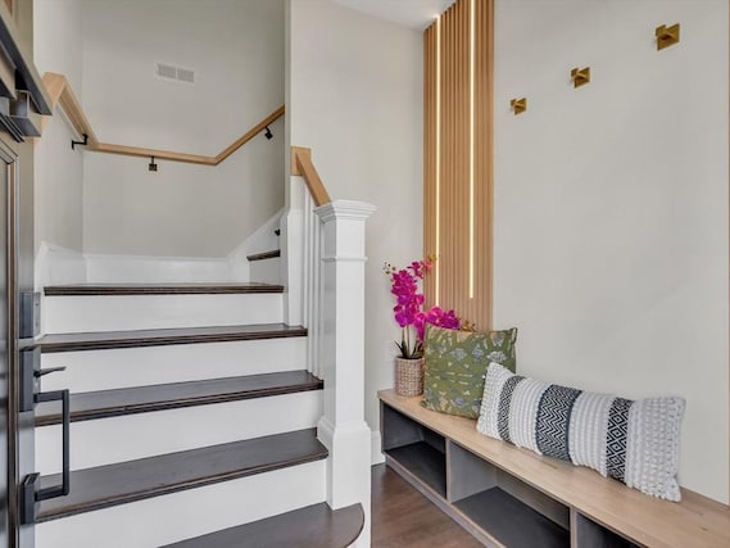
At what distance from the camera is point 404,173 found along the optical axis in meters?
2.59

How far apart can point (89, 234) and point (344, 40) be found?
2246mm

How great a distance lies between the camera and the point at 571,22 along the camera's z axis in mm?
1734

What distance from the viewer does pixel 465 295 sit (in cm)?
229

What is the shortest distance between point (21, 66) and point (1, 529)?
0.77m

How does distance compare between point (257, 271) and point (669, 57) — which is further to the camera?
point (257, 271)

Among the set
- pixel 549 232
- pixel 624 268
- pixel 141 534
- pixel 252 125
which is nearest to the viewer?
pixel 141 534

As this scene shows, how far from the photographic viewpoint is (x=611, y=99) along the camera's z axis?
5.17 feet

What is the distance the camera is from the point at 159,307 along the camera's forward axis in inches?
73.7

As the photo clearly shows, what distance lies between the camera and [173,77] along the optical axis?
3.15m

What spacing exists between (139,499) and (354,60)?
2.41 meters

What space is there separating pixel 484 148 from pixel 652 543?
1.78 m

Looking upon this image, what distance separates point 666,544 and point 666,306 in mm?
749

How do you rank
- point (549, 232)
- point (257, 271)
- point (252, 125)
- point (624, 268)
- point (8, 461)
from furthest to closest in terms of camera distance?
1. point (252, 125)
2. point (257, 271)
3. point (549, 232)
4. point (624, 268)
5. point (8, 461)

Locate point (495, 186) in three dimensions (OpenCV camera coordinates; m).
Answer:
(0.69, -0.46, 2.09)

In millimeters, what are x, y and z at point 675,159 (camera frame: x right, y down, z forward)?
(1078, -397, 1390)

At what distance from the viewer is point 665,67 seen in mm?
1417

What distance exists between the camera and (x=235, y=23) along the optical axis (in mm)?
3355

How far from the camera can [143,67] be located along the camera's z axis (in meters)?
3.04

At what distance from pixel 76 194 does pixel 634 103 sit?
3.05 m

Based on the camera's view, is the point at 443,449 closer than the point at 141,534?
No

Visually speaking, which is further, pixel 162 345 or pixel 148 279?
pixel 148 279

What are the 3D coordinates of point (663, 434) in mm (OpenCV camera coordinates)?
(968, 520, 1296)
